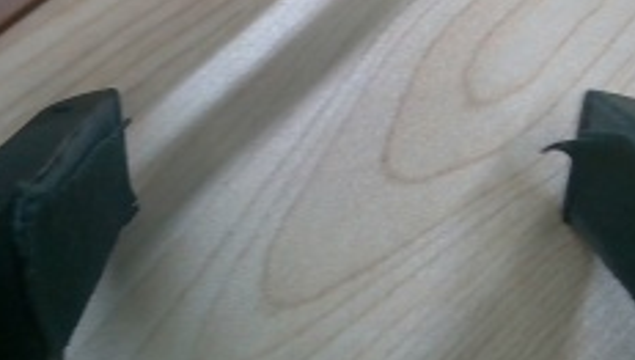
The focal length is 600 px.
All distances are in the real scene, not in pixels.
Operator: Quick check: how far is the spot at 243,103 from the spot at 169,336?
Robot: It comes to 42 mm.
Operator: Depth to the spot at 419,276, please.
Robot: I'd estimate 99 mm.
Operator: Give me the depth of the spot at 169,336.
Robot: I'd say 94 mm.
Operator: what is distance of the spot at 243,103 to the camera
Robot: The spot at 243,103 sits about 108 mm away.
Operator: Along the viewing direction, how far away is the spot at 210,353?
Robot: About 94 mm.
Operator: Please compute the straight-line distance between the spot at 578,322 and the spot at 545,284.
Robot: About 7 mm apart.
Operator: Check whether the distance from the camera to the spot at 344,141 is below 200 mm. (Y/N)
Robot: Y
